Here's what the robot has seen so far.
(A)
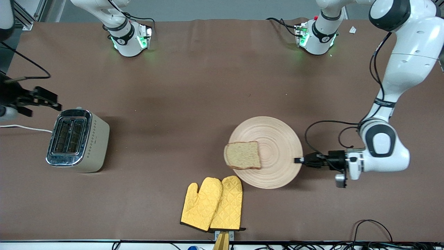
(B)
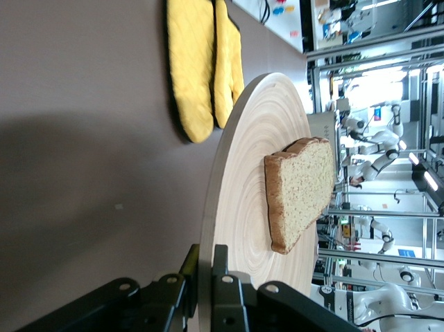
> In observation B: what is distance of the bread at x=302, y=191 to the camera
290 mm.
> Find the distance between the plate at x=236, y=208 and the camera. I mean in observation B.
207 mm.
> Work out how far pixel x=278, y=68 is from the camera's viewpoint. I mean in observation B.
937 mm.
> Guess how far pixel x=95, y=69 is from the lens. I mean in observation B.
269 mm.
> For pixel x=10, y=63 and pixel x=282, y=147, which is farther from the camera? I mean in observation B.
Pixel x=282, y=147.
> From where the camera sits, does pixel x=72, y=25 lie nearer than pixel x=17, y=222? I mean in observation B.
No.
